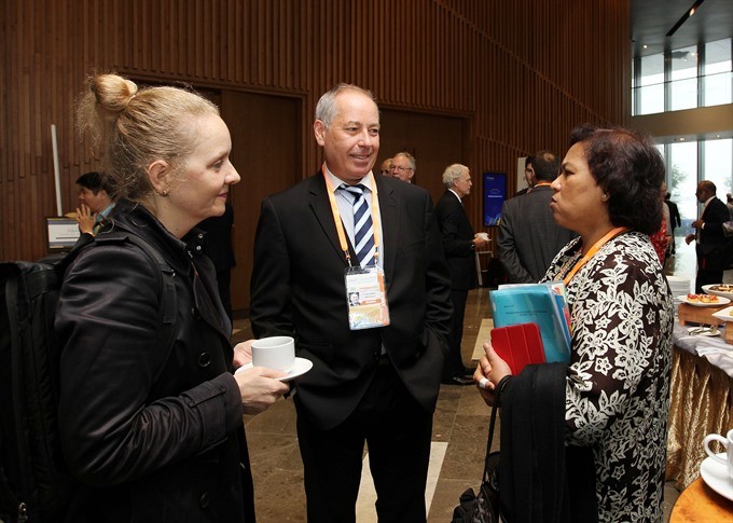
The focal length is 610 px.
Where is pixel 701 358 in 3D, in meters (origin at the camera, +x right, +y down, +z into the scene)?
(1.48, 0.43, 2.72)

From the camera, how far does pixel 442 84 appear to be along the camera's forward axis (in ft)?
31.1

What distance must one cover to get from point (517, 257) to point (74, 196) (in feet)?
15.4

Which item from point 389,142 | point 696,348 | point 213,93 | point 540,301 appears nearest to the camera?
point 540,301

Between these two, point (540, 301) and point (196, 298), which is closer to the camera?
point (196, 298)

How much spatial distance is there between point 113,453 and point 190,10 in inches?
270

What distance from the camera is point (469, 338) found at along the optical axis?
6680 mm

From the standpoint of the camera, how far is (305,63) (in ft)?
25.8

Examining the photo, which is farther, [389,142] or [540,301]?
[389,142]

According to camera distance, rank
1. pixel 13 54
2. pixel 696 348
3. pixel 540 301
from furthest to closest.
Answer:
pixel 13 54 > pixel 696 348 > pixel 540 301

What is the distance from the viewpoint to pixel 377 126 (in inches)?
84.7

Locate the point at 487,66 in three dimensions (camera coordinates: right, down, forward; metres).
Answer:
(2.04, -3.28, 10.33)

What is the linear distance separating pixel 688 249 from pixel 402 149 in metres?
16.6

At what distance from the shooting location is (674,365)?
3070 millimetres

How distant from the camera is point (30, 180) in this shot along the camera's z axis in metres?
6.17

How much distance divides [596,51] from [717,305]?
1281 centimetres

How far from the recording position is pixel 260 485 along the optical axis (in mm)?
3137

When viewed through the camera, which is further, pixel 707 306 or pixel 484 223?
pixel 484 223

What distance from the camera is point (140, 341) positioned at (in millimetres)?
1104

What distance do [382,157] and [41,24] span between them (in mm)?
4681

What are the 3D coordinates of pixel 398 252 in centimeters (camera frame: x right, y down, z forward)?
(11, -3, 209)

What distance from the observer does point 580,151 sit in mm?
1637

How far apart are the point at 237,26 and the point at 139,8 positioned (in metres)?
1.12
